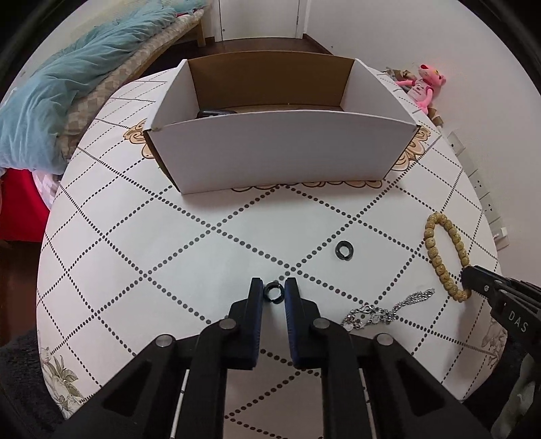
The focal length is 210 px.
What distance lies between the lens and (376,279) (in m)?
0.133

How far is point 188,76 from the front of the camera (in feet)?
0.477

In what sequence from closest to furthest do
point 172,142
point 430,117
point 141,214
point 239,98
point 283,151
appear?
point 172,142, point 283,151, point 141,214, point 239,98, point 430,117

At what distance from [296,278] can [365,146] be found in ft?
0.336

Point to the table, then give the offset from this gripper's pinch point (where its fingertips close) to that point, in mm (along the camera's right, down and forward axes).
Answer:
(168, 236), offset (-76, -29, 10)

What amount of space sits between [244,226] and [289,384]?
0.113 meters

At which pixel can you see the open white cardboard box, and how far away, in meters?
(270, 152), 0.124 meters

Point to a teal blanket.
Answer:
(68,84)

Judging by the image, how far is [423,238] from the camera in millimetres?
148

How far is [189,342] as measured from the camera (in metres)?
0.068

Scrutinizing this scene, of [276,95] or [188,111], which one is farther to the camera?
[276,95]

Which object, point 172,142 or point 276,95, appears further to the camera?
point 276,95

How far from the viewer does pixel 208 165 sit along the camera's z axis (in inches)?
5.00

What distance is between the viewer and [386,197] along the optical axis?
0.162 metres

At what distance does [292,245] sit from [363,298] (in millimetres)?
63

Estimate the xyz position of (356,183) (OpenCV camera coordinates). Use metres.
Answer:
(0.073, -0.040, 0.166)

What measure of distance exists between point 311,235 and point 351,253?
3.2 centimetres

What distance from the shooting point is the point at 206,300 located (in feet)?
0.409

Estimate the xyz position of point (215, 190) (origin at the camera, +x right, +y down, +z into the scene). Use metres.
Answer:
(-0.044, -0.030, 0.157)

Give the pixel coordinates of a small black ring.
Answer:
[273,292]

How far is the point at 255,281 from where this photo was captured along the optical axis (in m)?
0.119
